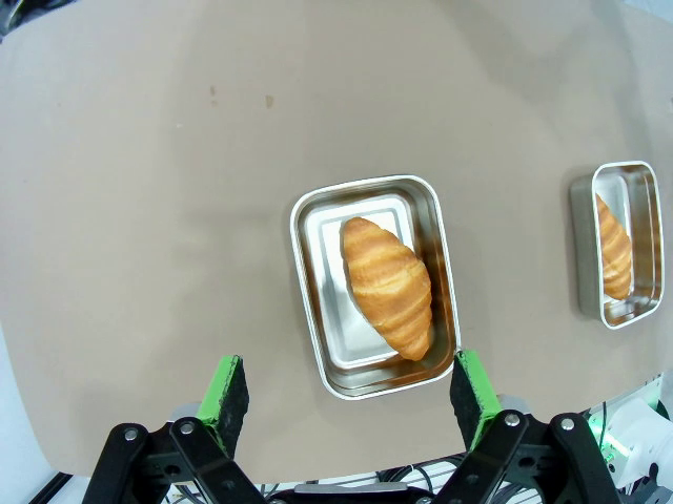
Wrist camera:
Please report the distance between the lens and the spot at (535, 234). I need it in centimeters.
38.2 centimeters.

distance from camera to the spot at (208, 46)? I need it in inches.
13.3 inches.

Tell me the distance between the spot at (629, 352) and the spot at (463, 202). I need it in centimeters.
34.2 centimeters.

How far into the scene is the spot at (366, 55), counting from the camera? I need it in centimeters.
35.2 centimeters.

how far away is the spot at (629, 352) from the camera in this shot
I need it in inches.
16.2 inches.

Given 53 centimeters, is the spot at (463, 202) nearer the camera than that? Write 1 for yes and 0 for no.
1

